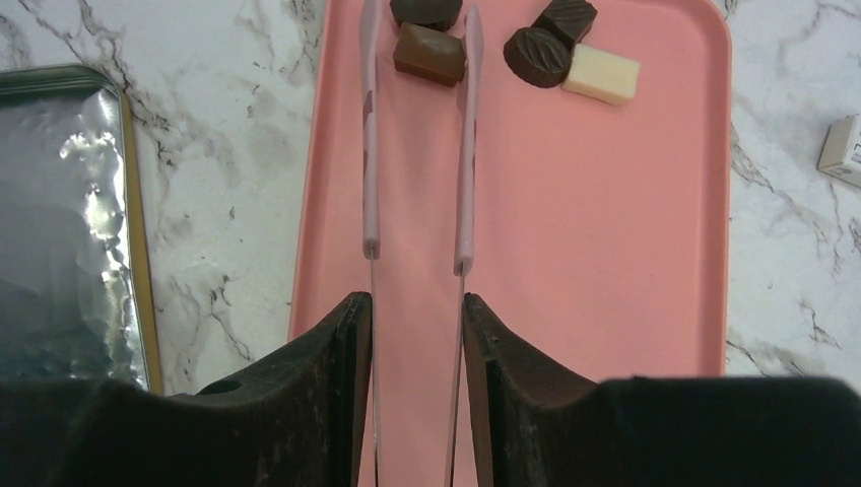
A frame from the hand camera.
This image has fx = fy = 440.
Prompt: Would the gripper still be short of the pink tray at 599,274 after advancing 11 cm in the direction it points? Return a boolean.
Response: False

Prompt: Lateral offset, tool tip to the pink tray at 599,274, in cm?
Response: From here, 9.4 cm to the right.

